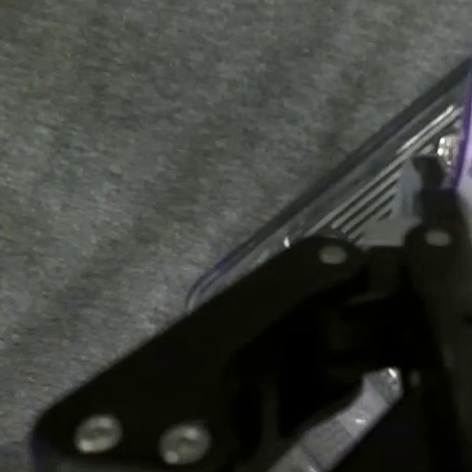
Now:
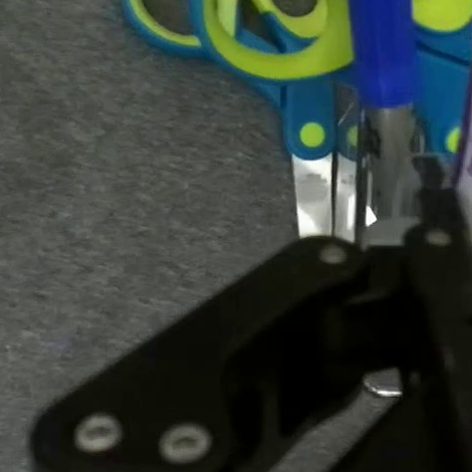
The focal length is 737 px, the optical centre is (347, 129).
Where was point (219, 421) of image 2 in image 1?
on the gripper
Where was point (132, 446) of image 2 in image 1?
on the gripper
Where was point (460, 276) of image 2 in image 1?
on the gripper
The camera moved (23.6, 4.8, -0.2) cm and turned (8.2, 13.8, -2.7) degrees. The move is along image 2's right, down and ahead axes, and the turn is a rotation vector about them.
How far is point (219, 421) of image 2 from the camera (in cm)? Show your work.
Same point in image 1: it moves with the camera, so can't triangulate
Estimated depth ≈ 8.6 cm
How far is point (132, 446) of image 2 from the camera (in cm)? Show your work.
Same point in image 1: it moves with the camera, so can't triangulate
Estimated depth ≈ 8.1 cm
